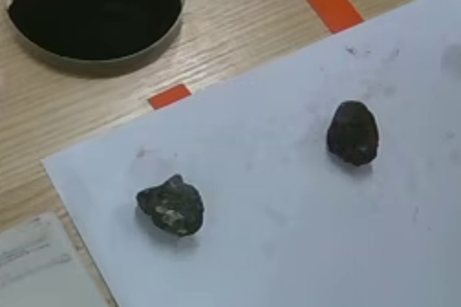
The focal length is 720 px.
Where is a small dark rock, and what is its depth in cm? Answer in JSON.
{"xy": [171, 203], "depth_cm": 29.8}
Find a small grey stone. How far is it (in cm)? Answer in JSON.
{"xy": [353, 137], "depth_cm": 32.0}
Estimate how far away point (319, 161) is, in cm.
33.1
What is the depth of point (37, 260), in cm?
28.6
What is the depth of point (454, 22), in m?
0.373
